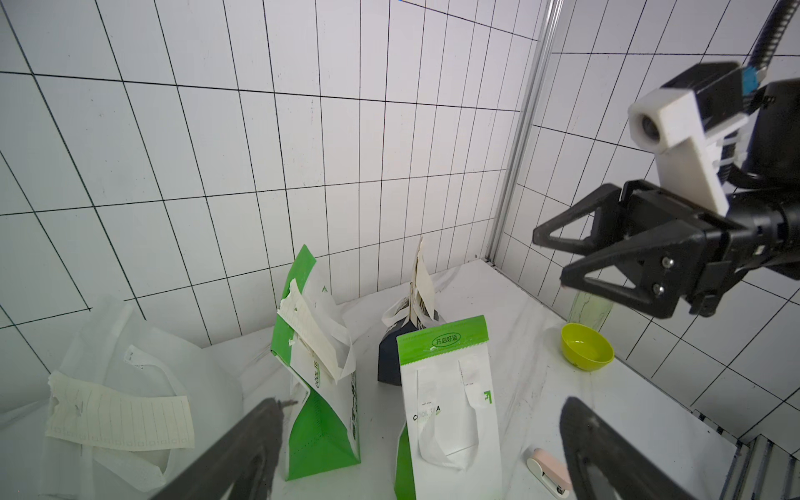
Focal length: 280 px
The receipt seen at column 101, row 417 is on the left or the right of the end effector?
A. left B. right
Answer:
A
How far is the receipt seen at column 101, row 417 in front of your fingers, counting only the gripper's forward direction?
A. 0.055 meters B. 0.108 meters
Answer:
B
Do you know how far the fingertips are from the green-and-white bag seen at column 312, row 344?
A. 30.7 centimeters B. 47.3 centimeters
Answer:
A
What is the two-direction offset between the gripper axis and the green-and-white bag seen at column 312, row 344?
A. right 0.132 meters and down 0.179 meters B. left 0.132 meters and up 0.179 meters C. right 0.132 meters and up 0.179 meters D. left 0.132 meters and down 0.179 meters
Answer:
D
